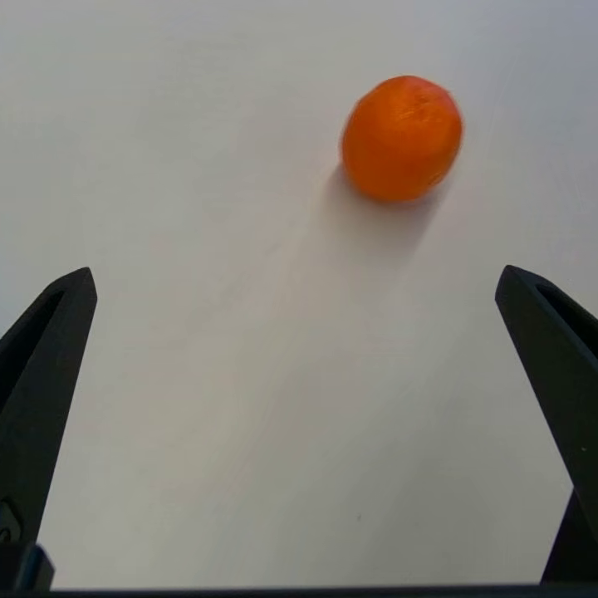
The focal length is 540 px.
- width of the orange: 6.9 centimetres
- viewer distance to the orange: 31.5 centimetres
